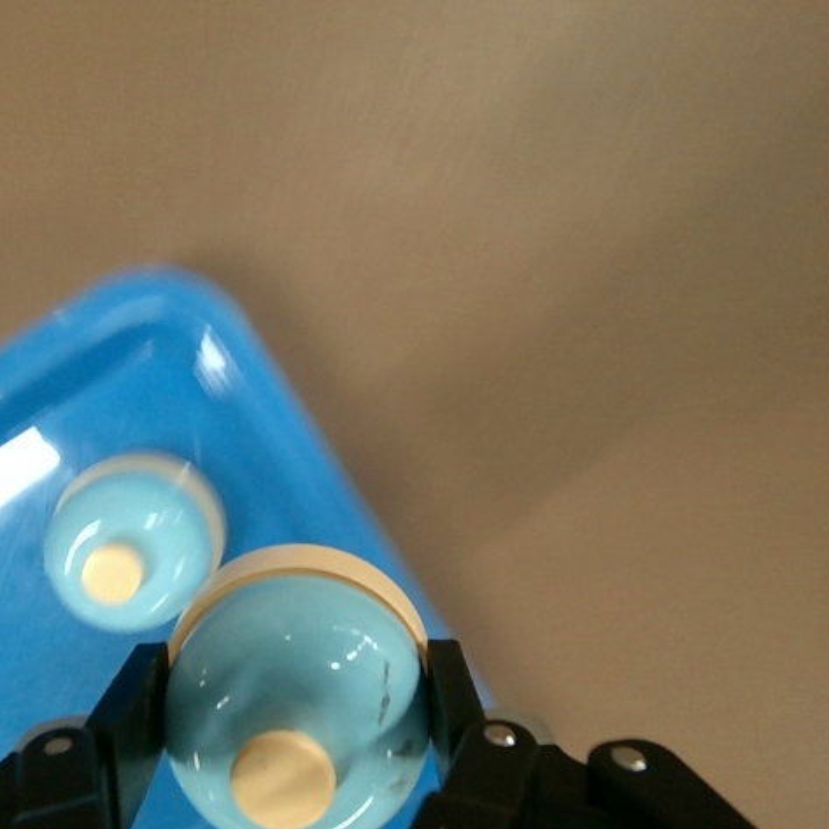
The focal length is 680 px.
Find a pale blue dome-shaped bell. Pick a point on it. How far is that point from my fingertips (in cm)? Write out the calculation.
Where the fingertips would meet: pixel (295, 670), depth ≈ 16.4 cm
Pale blue dome-shaped bell: pixel (295, 696), depth ≈ 12.7 cm
Ahead = object depth - fingertip depth = 12.7 - 16.4 = -3.7 cm
Right of the fingertips ≈ 0.2 cm
Down from the fingertips ≈ -0.8 cm
Straight-line distance = sqrt(ahead^2 + right^2 + down^2) = sqrt((-3.7)^2 + 0.2^2 + (-0.8)^2) = 3.8 cm
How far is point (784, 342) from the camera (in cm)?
26.8
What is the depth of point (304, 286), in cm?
25.8
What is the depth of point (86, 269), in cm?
25.3
